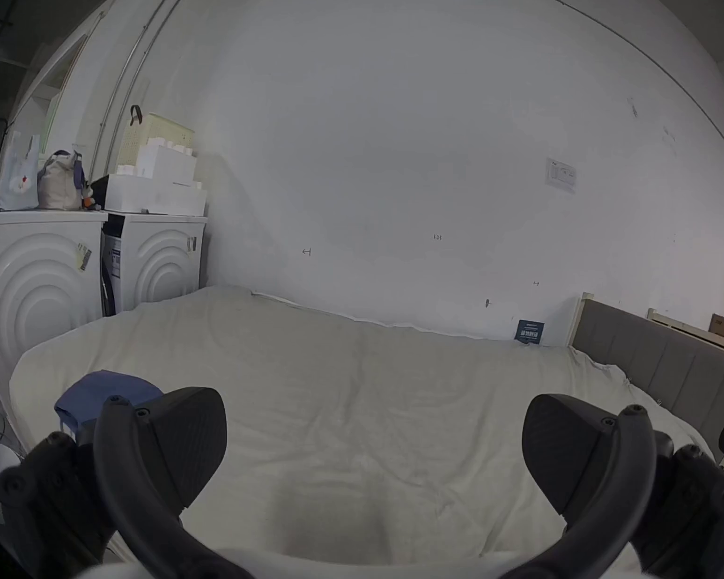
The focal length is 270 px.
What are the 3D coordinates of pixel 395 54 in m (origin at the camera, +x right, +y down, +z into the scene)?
(0.166, -1.324, 1.096)

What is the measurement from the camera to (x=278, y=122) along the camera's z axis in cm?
124.6

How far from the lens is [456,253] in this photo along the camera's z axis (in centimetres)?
127.5

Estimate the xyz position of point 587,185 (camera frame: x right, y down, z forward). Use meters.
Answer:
(1.333, -0.596, 1.108)

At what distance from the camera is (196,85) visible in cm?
124.2

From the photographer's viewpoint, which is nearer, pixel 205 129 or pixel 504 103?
pixel 504 103

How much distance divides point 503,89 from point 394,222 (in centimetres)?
103.6

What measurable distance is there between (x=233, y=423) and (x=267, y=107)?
5.091 ft

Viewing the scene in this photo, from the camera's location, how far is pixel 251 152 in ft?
4.25

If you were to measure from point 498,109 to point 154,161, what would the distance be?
1.73 metres

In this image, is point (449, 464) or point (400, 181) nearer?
point (449, 464)

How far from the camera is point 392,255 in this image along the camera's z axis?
131.0 cm

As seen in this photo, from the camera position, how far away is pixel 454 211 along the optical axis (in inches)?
48.80

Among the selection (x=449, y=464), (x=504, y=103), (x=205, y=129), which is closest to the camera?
(x=449, y=464)

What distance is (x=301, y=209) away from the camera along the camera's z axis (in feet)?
4.33

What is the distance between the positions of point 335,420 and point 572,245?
4.973 ft

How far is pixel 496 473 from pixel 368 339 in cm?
67.6

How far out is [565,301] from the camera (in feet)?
4.08

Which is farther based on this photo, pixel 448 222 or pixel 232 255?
pixel 232 255

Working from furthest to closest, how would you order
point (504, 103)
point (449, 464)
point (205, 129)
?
point (205, 129) > point (504, 103) > point (449, 464)

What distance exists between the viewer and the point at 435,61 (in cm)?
108.0

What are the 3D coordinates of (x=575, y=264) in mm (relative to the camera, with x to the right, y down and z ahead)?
(1232, -119, 1204)

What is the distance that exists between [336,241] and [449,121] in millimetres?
882
